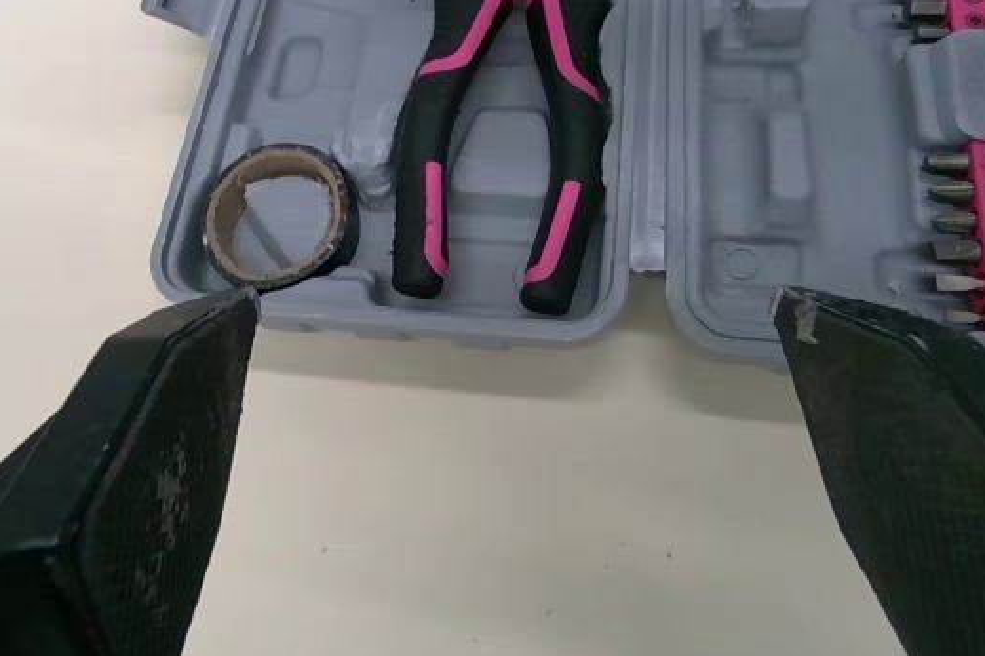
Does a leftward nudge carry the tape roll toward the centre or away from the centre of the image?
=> away from the centre
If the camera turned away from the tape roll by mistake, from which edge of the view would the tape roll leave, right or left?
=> left
